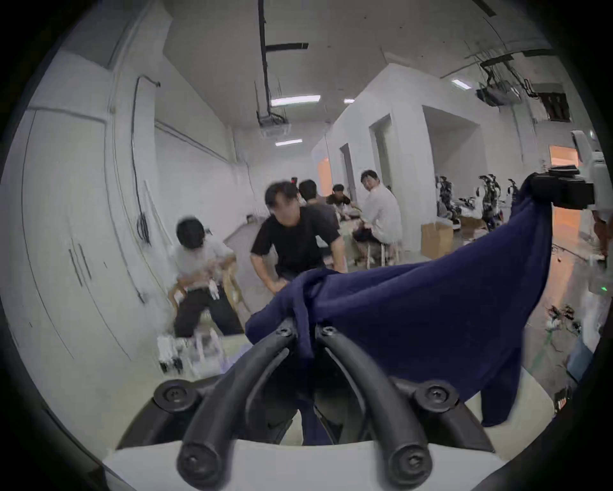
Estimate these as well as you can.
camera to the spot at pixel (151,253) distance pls It's 150.6 centimetres away.
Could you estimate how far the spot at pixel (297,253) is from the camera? The camera is 122.7 centimetres from the spot at pixel (297,253).
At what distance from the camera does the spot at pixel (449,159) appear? 324.2 centimetres or so.
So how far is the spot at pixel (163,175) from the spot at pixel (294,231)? Around 337.6 centimetres, point to point.
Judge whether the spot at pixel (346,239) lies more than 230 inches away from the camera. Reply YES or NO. NO
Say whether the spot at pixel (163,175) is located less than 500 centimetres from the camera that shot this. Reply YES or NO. YES
